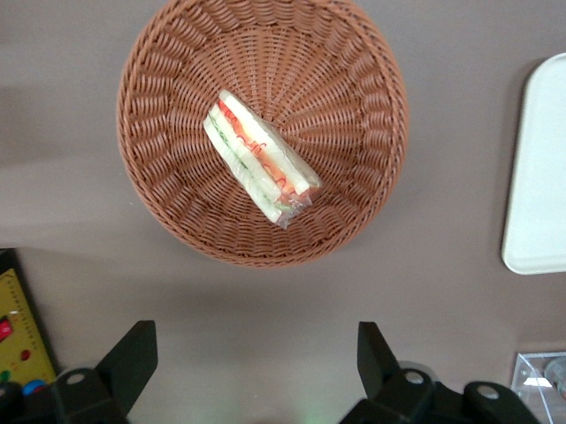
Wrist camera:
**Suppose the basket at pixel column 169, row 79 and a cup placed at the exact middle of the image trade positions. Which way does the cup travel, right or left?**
left

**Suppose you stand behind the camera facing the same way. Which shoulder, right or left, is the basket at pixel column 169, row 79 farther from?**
right

